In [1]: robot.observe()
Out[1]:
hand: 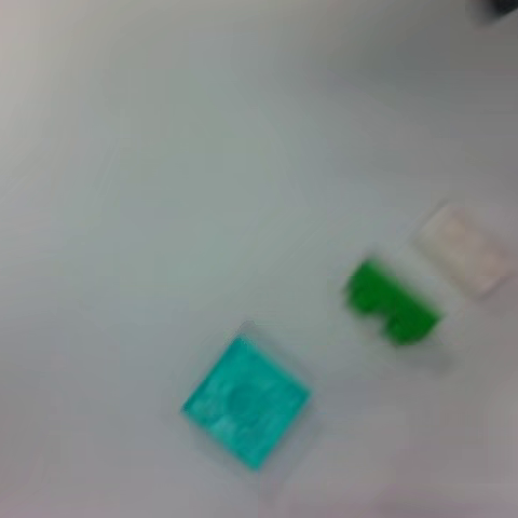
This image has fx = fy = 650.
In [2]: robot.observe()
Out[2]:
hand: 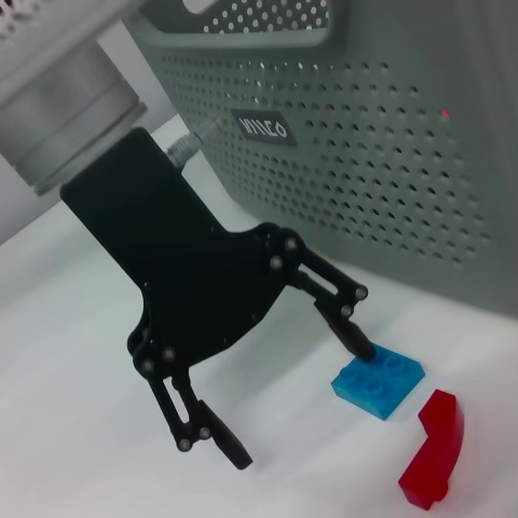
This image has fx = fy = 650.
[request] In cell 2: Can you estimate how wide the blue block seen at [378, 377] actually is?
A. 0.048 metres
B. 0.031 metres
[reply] B. 0.031 metres
